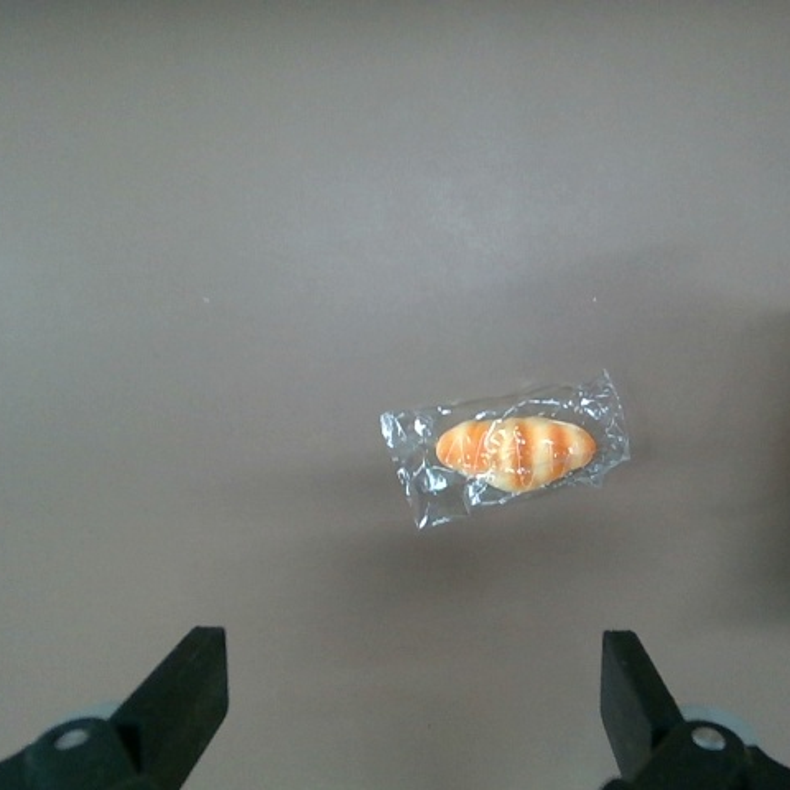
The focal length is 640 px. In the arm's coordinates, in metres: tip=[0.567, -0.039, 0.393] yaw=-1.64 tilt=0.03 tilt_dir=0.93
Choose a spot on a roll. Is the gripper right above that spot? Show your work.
Roll: at (514, 453)
Spot straight below the gripper: (451, 398)
Offset right in the picture ≈ 0.051 m
Offset up in the picture ≈ -0.042 m
Picture right, in the arm's axes = (cos(yaw), sin(yaw)) = (cos(-1.64), sin(-1.64)) = (-0.069, -0.998)
Picture up, in the arm's axes = (-sin(yaw), cos(yaw)) = (0.998, -0.069)
Move = offset right * picture right + offset up * picture up = 0.051 * (-0.069, -0.998) + (-0.042) * (0.998, -0.069) = (-0.045, -0.048) m
Target = tip + move = (0.567, -0.039) + (-0.045, -0.048) = (0.522, -0.087) m
Length of the move = sqrt((-0.045)^2 + (-0.048)^2) = 0.066 m
Lined up (within 0.02 m)? 0.066 >= 0.02, so no
